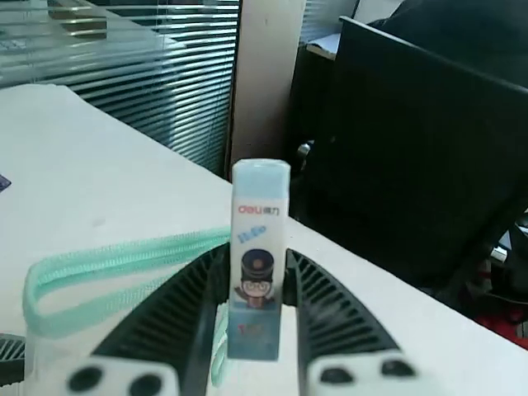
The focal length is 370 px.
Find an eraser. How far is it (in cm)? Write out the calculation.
Location: (260, 215)
Opposite edges: (255, 359), (261, 159)
Apparent size = √((261 − 255)² + (359 − 159)²) = 200 px
Real size ≈ 6.9 cm
Distance = focal length × real size / apparent size = 370 × 6.9 / 200 = 12.8 cm
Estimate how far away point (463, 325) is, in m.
0.499
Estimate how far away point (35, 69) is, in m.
0.702
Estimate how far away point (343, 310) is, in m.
0.099
